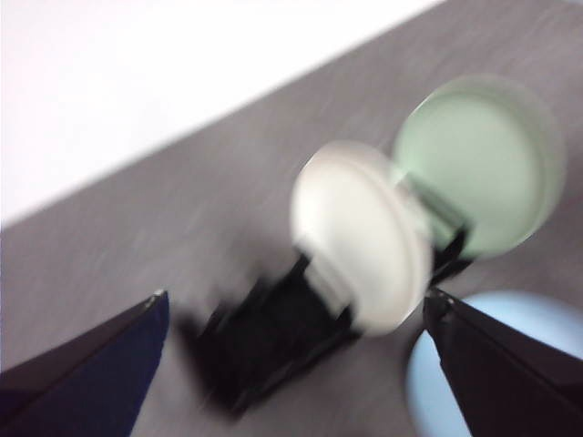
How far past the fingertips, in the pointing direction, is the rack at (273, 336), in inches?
11.0 inches

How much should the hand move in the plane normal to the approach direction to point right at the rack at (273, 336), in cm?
left by 2.8 centimeters, down by 21.9 centimeters

